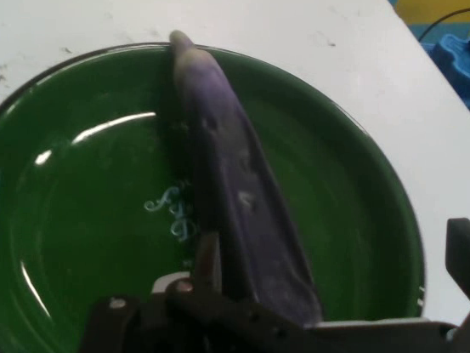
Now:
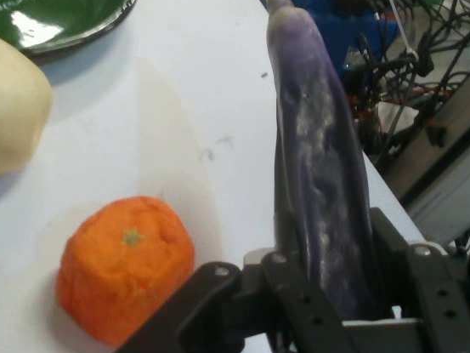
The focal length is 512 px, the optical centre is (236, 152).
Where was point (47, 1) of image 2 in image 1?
hidden
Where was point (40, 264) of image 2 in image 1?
out of view
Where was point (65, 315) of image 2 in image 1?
out of view
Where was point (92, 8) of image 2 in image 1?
[345, 259]
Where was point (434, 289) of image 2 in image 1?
on the gripper
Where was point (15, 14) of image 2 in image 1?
hidden
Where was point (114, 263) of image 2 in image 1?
out of view
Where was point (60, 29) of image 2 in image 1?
hidden
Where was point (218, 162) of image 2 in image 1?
out of view
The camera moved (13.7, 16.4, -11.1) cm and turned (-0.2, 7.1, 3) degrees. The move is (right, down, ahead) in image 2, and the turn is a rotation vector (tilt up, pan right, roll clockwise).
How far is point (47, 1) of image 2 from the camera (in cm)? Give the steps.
Match in image 1: hidden, so can't triangulate
Depth ≈ 39.0 cm
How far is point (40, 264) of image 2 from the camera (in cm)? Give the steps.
Match in image 1: out of view, so can't triangulate
Depth ≈ 25.9 cm
